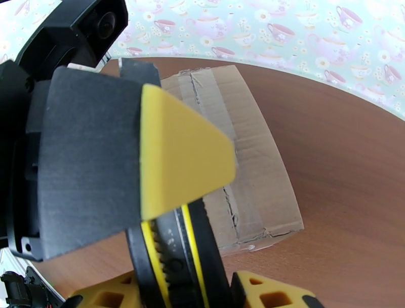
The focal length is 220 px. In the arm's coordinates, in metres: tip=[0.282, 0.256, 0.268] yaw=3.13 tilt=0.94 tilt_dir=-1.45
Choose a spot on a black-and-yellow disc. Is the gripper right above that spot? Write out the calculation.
Black-and-yellow disc: at (175, 243)
Spot straight below the gripper: (200, 275)
Gap right in the picture: about -0.003 m
Gap up in the picture: about 0.013 m
Picture right, in the arm's axes = (cos(yaw), sin(yaw)) = (cos(3.13), sin(3.13)) = (-1.000, 0.012)
Picture up, in the arm's axes = (-sin(yaw), cos(yaw)) = (-0.012, -1.000)
Move = gap right * picture right + gap up * picture up = -0.003 * (-1.000, 0.012) + 0.013 * (-0.012, -1.000) = (0.003, -0.013) m
Goal = tip + move = (0.282, 0.256) + (0.003, -0.013) = (0.285, 0.243) m
Distance to move = sqrt(0.003^2 + (-0.013)^2) = 0.013 m
Lined up (within 0.02 m)? 0.013 < 0.02, so yes
